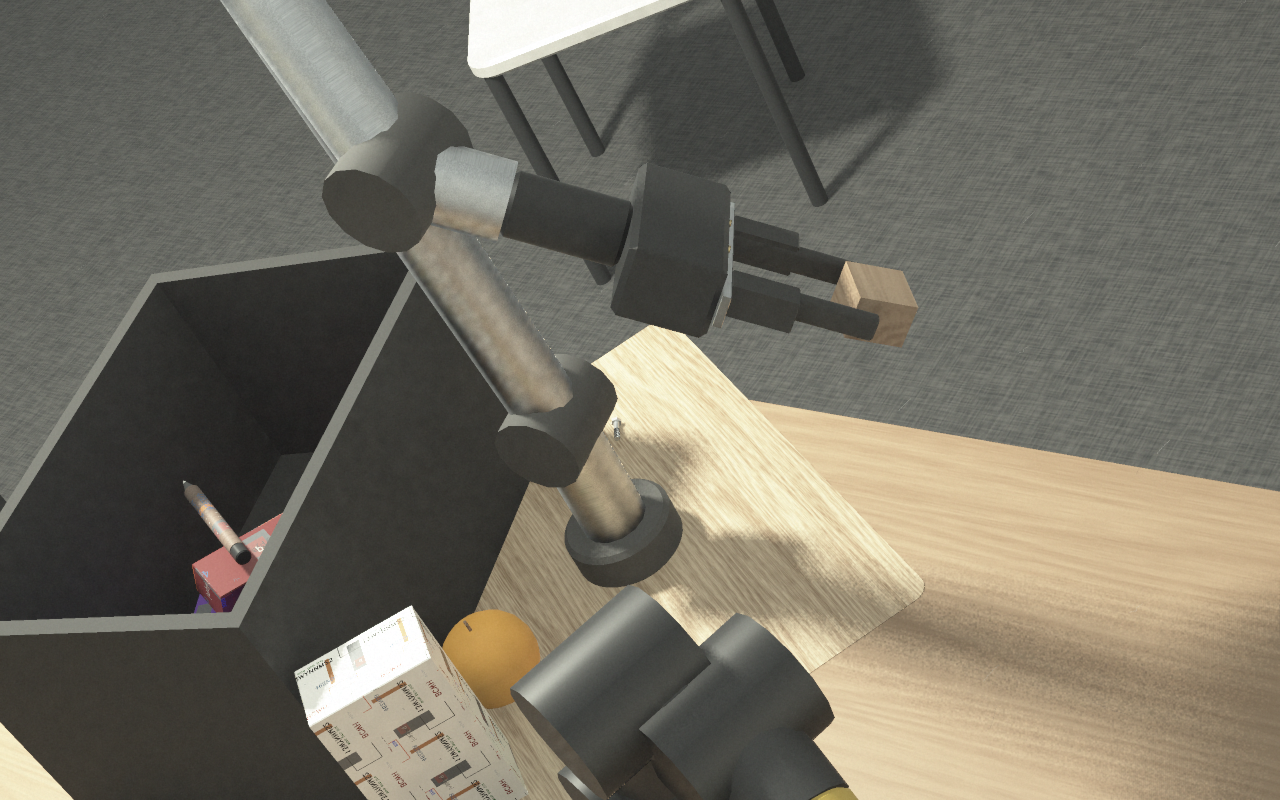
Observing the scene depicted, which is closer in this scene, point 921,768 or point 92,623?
point 921,768

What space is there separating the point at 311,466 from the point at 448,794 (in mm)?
254

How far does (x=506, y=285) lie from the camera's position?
1488 mm

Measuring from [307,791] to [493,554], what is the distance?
25.4 cm

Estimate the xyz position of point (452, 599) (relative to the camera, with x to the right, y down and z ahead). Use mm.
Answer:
(-147, 157, 1645)

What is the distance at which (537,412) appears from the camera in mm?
1526

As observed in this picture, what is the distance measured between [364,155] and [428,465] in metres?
0.415

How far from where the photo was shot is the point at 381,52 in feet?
14.337

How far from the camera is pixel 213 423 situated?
6.064 ft

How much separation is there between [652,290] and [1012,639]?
0.373 m

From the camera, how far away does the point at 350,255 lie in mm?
1703

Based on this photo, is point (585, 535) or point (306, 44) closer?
point (306, 44)

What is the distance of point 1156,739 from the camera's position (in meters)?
1.326

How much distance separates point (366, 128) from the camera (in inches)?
50.27

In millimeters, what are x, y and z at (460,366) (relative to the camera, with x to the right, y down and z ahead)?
(-144, -27, 1681)

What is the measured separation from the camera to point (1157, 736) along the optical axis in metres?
1.328

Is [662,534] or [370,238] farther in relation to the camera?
[662,534]

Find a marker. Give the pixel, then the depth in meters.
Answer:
[217,524], 1.716 meters
